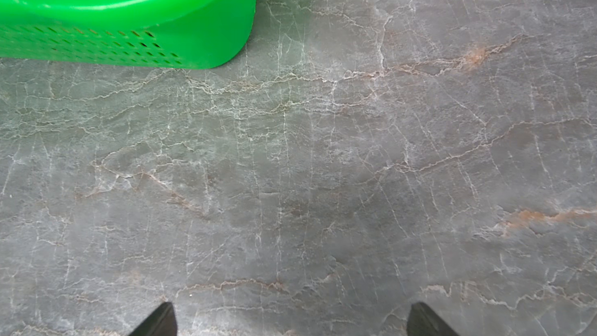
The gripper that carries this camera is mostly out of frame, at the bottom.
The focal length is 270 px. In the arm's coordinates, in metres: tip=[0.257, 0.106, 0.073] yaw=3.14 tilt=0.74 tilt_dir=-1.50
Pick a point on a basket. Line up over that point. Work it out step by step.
Basket: pixel (173, 18)
Spot straight below the gripper: (297, 292)
Gap right in the image: about -0.042 m
Gap up in the image: about 0.099 m
Image right, in the arm's axes = (cos(yaw), sin(yaw)) = (cos(3.14), sin(3.14)) = (-1.000, 0.002)
Image up, in the arm's axes = (-sin(yaw), cos(yaw)) = (-0.002, -1.000)
Move = gap right * image right + gap up * image up = -0.042 * (-1.000, 0.002) + 0.099 * (-0.002, -1.000) = (0.042, -0.099) m
New position = tip + move = (0.257, 0.106) + (0.042, -0.099) = (0.299, 0.007) m
Length of the move = sqrt(0.042^2 + (-0.099)^2) = 0.108 m
Lined up before the move (within 0.02 m)? 0.108 >= 0.02, so no
